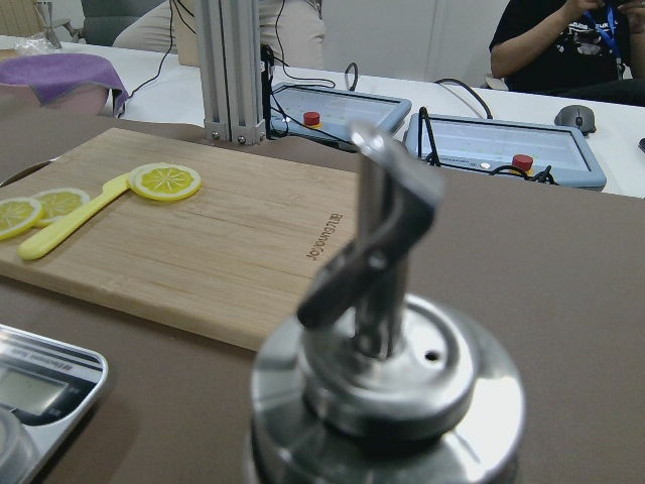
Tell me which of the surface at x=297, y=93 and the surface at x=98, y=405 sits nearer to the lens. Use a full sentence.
Of the surface at x=297, y=93 and the surface at x=98, y=405, the lower depth value goes to the surface at x=98, y=405.
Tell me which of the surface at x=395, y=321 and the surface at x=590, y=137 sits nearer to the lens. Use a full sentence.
Of the surface at x=395, y=321 and the surface at x=590, y=137, the lower depth value goes to the surface at x=395, y=321.
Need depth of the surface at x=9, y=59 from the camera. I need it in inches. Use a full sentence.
Measured from the camera, the surface at x=9, y=59 is 33.2 inches away.
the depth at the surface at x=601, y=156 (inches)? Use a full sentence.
Measured from the camera, the surface at x=601, y=156 is 31.6 inches away.
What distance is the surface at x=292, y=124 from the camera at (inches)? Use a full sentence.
The surface at x=292, y=124 is at a depth of 31.4 inches.
